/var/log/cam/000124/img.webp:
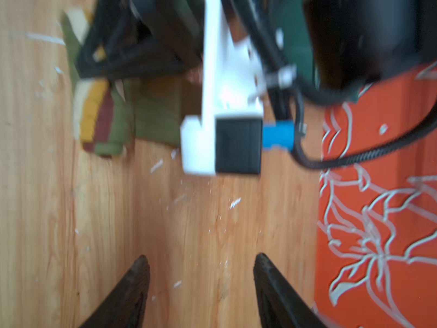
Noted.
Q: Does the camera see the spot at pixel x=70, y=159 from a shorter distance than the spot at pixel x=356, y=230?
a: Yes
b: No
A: a: Yes
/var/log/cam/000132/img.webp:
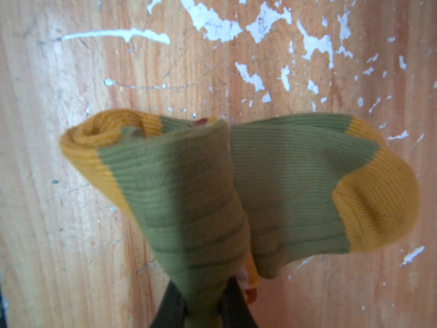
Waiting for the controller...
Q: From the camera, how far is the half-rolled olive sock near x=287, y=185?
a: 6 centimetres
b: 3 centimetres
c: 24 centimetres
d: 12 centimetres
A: d: 12 centimetres
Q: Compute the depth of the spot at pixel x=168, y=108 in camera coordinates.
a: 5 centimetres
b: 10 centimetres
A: b: 10 centimetres
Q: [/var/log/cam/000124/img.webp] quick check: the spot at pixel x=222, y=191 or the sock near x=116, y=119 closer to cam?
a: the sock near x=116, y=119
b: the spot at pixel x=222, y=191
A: a: the sock near x=116, y=119
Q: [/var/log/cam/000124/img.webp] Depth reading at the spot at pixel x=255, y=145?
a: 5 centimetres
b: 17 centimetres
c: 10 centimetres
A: c: 10 centimetres
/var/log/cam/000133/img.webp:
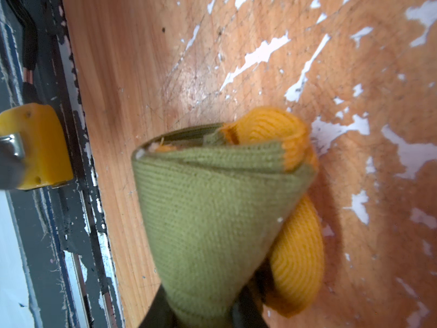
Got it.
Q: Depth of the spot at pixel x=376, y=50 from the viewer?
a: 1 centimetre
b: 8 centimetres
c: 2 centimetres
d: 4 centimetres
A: b: 8 centimetres
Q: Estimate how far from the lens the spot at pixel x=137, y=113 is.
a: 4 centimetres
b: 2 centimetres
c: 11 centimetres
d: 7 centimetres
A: c: 11 centimetres
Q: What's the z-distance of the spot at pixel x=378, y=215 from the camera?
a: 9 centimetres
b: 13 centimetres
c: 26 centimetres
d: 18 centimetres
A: a: 9 centimetres
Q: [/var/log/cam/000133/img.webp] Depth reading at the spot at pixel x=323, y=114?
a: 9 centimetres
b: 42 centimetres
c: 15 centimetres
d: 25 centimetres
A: a: 9 centimetres
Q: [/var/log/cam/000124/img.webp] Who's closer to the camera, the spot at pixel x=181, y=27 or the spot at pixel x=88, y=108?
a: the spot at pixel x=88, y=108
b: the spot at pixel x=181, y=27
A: b: the spot at pixel x=181, y=27
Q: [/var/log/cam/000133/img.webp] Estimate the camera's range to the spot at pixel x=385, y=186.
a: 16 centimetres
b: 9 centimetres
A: b: 9 centimetres
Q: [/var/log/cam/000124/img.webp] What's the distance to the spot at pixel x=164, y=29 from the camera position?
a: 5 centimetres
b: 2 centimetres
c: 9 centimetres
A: c: 9 centimetres
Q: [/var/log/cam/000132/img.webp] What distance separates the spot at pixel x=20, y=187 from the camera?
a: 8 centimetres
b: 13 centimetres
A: a: 8 centimetres
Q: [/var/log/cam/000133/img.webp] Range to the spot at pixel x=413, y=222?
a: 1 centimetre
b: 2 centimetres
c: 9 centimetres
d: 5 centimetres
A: c: 9 centimetres
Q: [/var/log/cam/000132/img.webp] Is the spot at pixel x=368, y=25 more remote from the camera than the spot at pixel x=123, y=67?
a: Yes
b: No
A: a: Yes
